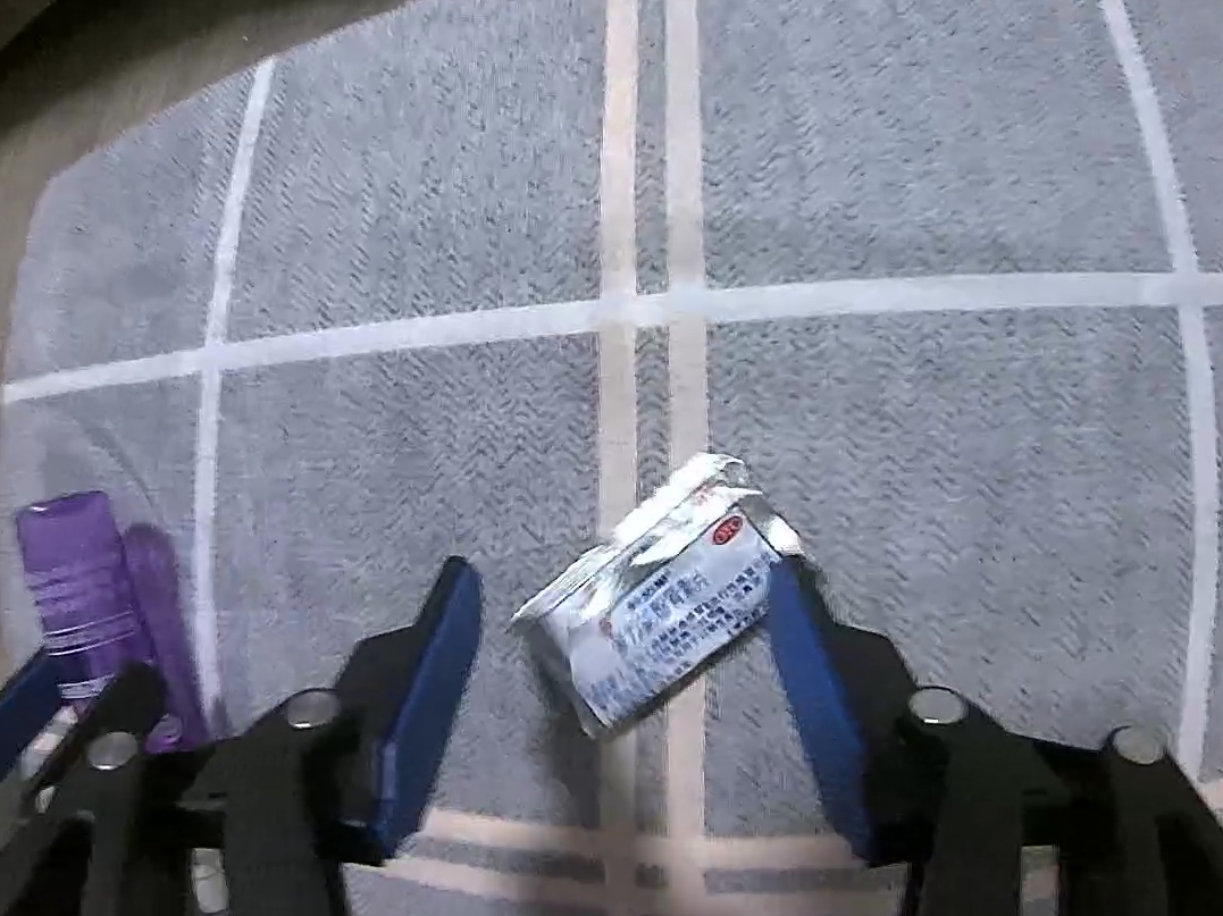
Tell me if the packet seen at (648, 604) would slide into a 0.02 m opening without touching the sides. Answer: no
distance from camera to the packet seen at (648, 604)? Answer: 131 mm
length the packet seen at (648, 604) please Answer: 56 mm
